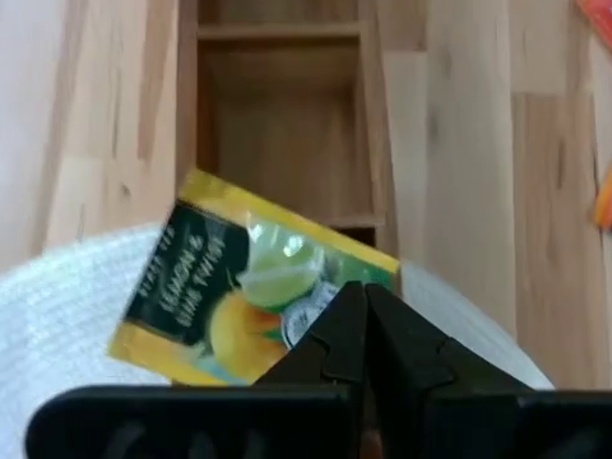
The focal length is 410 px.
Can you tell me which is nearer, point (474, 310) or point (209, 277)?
point (209, 277)

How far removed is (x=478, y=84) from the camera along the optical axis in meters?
0.207

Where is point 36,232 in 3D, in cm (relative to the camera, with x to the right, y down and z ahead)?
(-12.7, 0.2, 20.3)

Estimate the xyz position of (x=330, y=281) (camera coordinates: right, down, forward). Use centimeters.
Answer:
(0.9, 1.7, 13.8)

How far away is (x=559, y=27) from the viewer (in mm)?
212

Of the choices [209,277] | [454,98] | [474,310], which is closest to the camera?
[209,277]

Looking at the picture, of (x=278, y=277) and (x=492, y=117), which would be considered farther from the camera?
(x=492, y=117)

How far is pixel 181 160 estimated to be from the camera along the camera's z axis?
15.4cm

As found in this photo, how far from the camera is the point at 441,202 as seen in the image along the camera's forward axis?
0.646ft

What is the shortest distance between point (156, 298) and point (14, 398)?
0.105m

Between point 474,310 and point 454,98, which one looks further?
point 454,98

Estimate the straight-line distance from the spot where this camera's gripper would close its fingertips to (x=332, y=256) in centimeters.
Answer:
3.3

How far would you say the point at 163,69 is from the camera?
21.6cm

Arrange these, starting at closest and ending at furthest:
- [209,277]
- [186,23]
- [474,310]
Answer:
[209,277], [186,23], [474,310]

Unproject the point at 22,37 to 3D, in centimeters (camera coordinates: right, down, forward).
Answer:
(-14.6, -9.9, 22.2)

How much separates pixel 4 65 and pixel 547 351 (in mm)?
302

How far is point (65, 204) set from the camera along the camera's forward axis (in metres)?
0.205

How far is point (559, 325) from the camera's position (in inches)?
7.24

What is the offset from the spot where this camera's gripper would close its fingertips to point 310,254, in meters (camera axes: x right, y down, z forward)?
(-0.016, -0.012, 0.030)

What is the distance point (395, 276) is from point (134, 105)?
0.518ft

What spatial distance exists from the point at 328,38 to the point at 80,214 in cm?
14.0

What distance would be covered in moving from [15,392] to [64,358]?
0.024 meters

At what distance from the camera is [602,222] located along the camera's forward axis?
7.47 inches

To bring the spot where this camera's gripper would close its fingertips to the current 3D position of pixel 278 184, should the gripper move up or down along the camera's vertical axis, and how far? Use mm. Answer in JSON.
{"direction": "up", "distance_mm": 41}

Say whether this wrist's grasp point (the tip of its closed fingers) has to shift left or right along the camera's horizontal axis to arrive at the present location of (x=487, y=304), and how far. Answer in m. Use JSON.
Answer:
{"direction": "right", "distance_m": 0.068}

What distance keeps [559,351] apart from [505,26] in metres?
0.168

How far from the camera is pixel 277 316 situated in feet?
0.448
